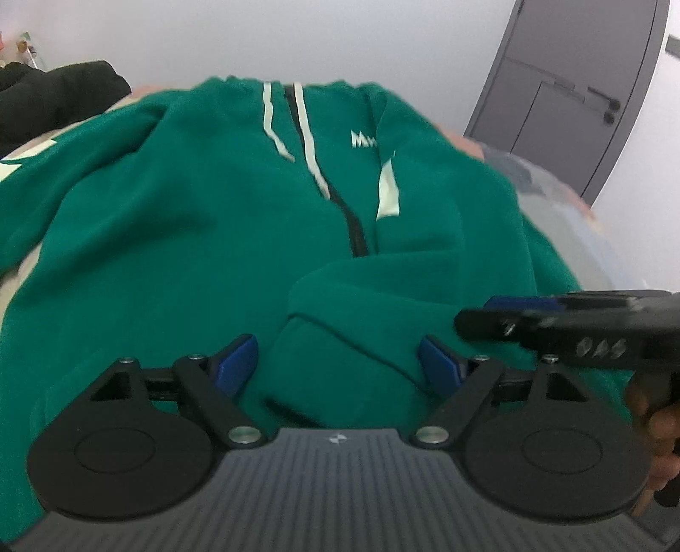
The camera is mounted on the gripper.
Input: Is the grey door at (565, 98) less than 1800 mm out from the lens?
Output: Yes.
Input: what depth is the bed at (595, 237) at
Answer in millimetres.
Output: Around 530 mm.
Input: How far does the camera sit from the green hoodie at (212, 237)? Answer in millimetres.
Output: Around 227 mm.
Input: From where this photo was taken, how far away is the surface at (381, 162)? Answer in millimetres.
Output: Around 393 mm.
